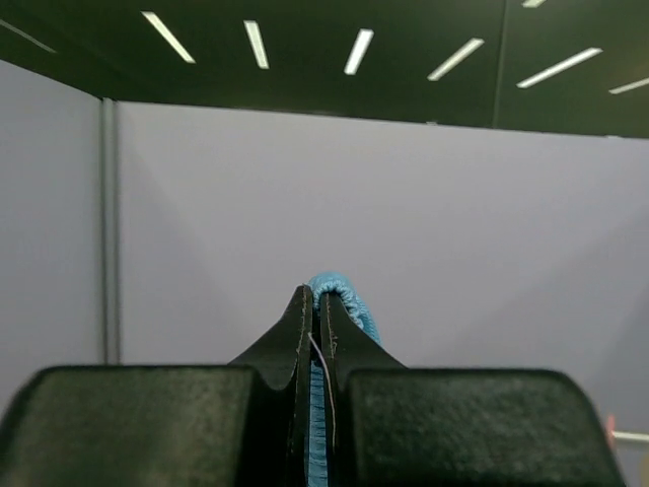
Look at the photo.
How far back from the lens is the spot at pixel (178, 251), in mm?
approximately 743 millimetres
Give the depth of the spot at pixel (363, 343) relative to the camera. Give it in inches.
approximately 3.6 inches
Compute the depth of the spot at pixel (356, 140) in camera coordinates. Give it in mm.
approximately 738 millimetres
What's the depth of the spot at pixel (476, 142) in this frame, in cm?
approximately 74.5 centimetres
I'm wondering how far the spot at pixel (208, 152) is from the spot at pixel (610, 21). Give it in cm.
approximately 149.7 centimetres
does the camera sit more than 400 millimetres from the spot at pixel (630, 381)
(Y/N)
Y
